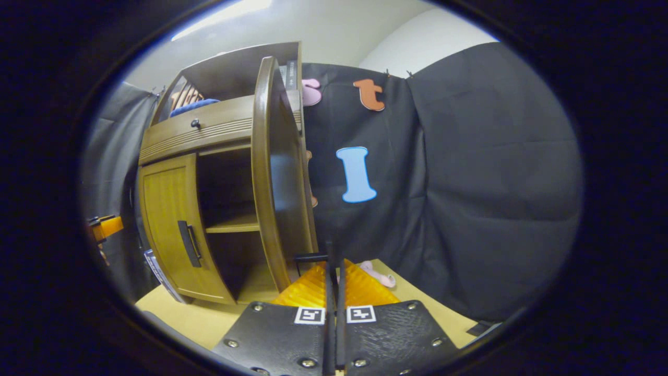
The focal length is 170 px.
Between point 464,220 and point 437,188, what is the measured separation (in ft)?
0.90

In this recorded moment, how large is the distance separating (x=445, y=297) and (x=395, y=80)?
1807 mm

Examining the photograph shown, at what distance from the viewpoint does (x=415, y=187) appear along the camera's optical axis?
35.42 inches

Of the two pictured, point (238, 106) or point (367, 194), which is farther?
point (367, 194)

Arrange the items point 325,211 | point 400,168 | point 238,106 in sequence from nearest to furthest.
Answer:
point 238,106 → point 325,211 → point 400,168

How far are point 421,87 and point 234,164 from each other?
1.28 m

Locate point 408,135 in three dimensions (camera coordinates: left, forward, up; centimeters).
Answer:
(-44.6, 88.8, 38.6)

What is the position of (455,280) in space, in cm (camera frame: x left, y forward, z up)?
(-75.2, 69.3, -62.6)

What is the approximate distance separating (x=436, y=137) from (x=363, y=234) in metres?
0.78

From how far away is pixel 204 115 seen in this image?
306 millimetres

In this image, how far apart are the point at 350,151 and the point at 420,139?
1.618ft

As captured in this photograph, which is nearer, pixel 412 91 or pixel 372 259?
pixel 372 259

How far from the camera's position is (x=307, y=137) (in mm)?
781

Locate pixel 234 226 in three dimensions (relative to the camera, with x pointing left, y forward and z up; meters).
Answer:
(0.265, 0.379, -0.105)

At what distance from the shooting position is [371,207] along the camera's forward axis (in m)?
0.83

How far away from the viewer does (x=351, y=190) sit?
80.7 cm

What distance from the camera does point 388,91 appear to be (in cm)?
92.0

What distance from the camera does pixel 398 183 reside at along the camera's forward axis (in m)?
0.87

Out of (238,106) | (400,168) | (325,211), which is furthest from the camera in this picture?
(400,168)

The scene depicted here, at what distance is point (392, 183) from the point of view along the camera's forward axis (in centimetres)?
86.1

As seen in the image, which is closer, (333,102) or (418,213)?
(333,102)

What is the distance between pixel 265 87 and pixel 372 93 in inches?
41.25

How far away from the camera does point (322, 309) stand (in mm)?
62
